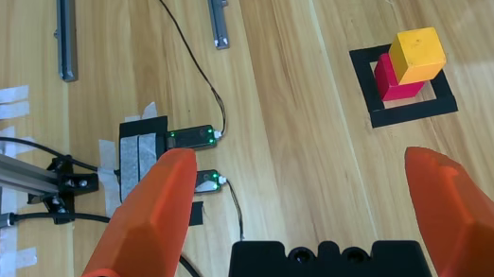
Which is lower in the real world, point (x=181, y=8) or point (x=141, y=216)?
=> Point (x=181, y=8).
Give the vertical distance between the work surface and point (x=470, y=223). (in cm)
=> 29.6 cm.
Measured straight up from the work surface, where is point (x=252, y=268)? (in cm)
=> 32.0 cm.
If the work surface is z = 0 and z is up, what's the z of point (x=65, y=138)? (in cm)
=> 0.0 cm.
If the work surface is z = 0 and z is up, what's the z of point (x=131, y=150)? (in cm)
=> 1.7 cm.
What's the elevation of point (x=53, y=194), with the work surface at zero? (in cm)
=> 2.5 cm.
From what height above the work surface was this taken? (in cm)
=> 39.9 cm.
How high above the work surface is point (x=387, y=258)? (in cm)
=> 31.7 cm.
